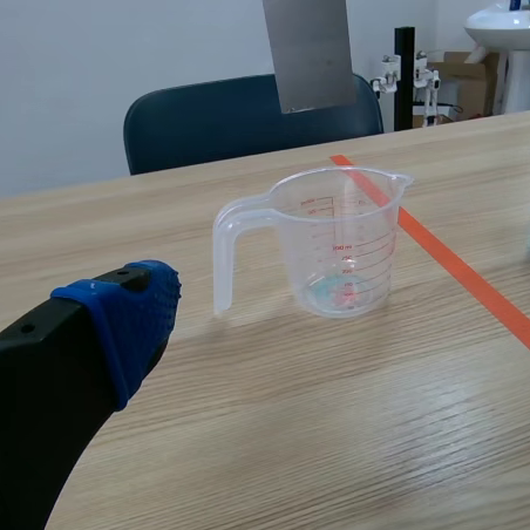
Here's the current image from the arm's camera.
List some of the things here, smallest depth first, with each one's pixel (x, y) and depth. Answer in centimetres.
- clear plastic measuring cup: [337, 228], 28.0 cm
- dark blue chair: [182, 126], 74.5 cm
- cardboard box: [476, 82], 255.2 cm

